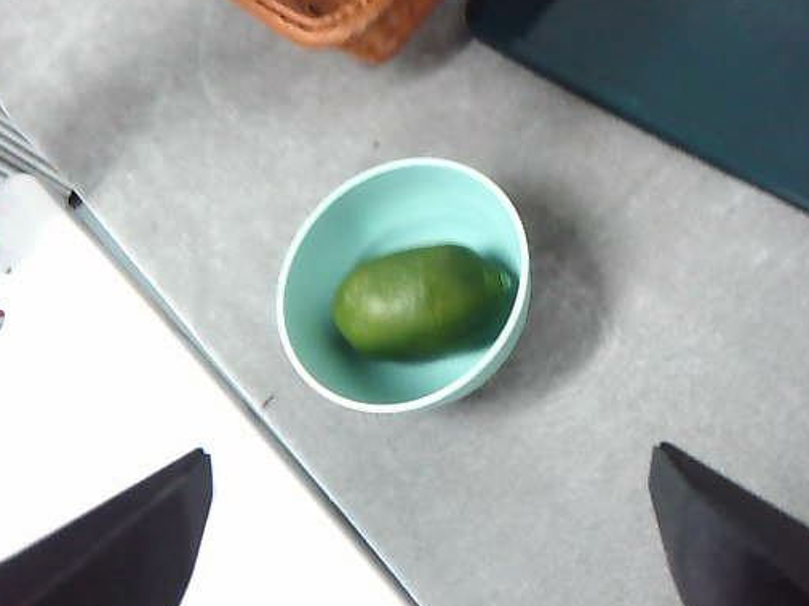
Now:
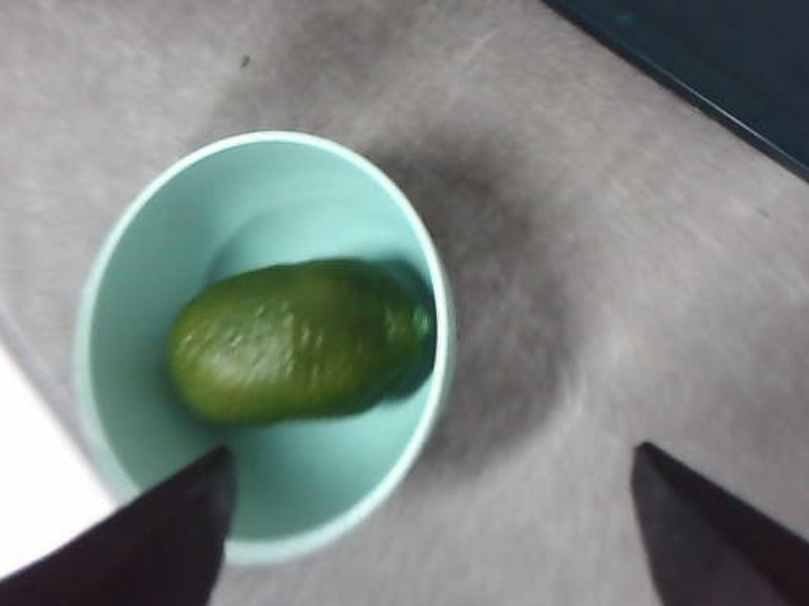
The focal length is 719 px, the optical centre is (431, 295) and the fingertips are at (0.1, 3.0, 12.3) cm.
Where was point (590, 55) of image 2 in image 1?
[613, 125]
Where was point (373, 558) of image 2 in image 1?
[469, 459]
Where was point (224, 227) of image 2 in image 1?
[367, 237]
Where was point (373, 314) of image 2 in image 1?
[476, 270]
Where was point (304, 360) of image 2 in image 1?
[432, 294]
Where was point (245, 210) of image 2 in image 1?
[384, 221]
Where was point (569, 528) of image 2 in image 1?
[612, 425]
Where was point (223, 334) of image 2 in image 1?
[376, 285]
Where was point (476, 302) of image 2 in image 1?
[539, 281]
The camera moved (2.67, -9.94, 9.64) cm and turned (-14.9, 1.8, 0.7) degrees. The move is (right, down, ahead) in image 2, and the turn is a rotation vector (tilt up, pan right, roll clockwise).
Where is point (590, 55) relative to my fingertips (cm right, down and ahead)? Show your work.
In image 1: (613, 125)
Lens distortion: small
Without the rotation = (613, 125) rotated by (14.9, -1.8, -0.7) degrees = (603, -91)
Parallax in y = -91 - 55 = -146 px
Pixels from centre = -91 - 295 = -386 px
Depth = (focal length * move down - pixels from centre * move ahead) / parallax = (719 * (-9.94) - (-386) * 9.64) / (-146) = (-7146.86 - (-3721.04)) / (-146) = -3425.82 / (-146) = 23.5 cm
Right of the camera = (x - centre x) * depth / focal length = (590 - 431) * 23.5 / 719 = 5.2 cm
Down from the camera = (y - centre y) * depth / focal length = (55 - 295) * 23.5 / 719 = -7.8 cm
From the fingertips = (right, down, depth) - fingertips = (5.2, -7.8, 23.5) - (0.1, 3.0, 12.3) = (5.1, -10.8, 11.2) cm
Would the fingertips close on that exact spot? no
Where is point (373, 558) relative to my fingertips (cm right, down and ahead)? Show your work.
In image 1: (469, 459)
Lens distortion: small
Without the rotation = (469, 459) rotated by (14.9, -1.8, -0.7) degrees = (446, 269)
Parallax in y = 269 - 558 = -289 px
Pixels from centre = 269 - 295 = -26 px
Depth = (focal length * move down - pixels from centre * move ahead) / parallax = (719 * (-9.94) - (-26) * 9.64) / (-289) = (-7146.86 - (-250.64)) / (-289) = -6896.22 / (-289) = 23.9 cm
Right of the camera = (x - centre x) * depth / focal length = (373 - 431) * 23.9 / 719 = -1.9 cm
Down from the camera = (y - centre y) * depth / focal length = (558 - 295) * 23.9 / 719 = 8.7 cm
From the fingertips = (right, down, depth) - fingertips = (-1.9, 8.7, 23.9) - (0.1, 3.0, 12.3) = (-2.0, 5.7, 11.6) cm
Would the fingertips close on that exact spot? no
